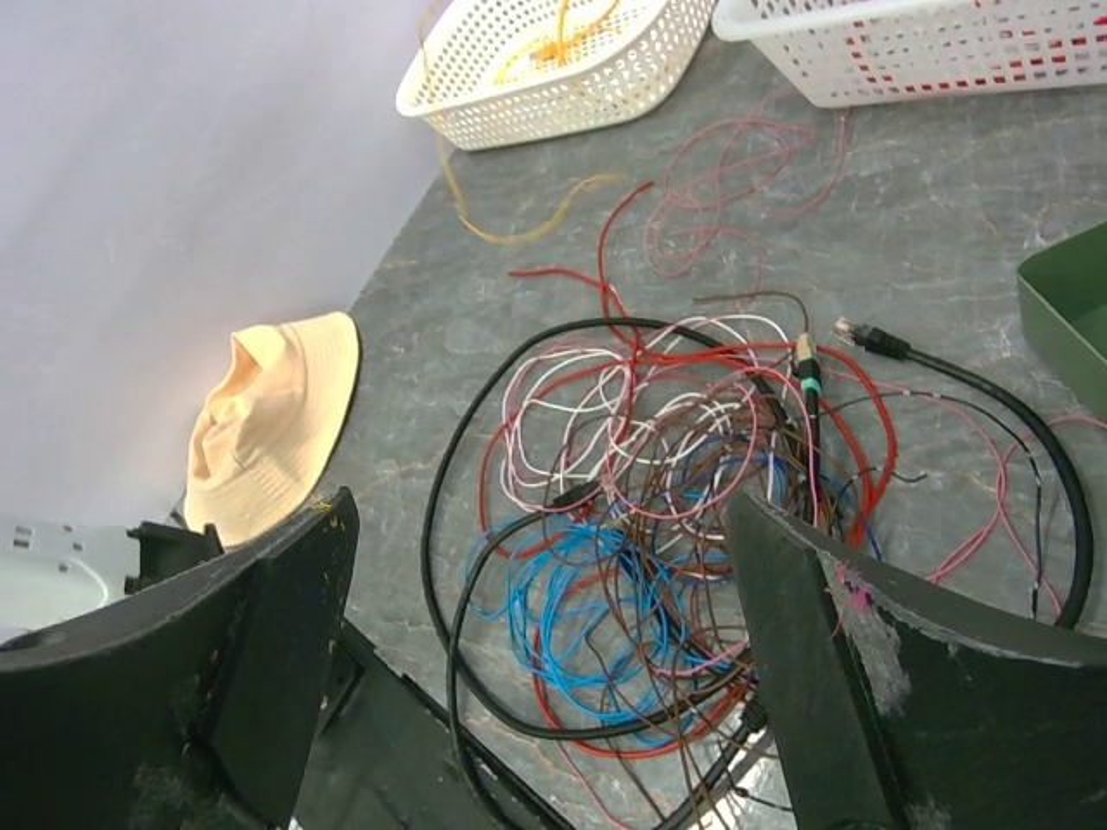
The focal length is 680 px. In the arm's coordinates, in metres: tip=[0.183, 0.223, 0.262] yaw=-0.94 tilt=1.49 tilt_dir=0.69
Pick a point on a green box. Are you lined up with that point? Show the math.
Green box: pixel (1062, 280)
Going straight down, the gripper lands at: (827, 708)
Error right in the picture: about 0.158 m
Error up in the picture: about 0.165 m
Picture right, in the arm's axes = (cos(yaw), sin(yaw)) = (cos(-0.94), sin(-0.94)) = (0.590, -0.808)
Picture up, in the arm's axes = (-sin(yaw), cos(yaw)) = (0.808, 0.590)
Move = error right * picture right + error up * picture up = 0.158 * (0.590, -0.808) + 0.165 * (0.808, 0.590) = (0.227, -0.030) m
Target = tip + move = (0.183, 0.223) + (0.227, -0.030) = (0.410, 0.193) m
Length of the move = sqrt(0.227^2 + (-0.030)^2) = 0.229 m
Lined up (within 0.02 m)? 0.229 >= 0.02, so no
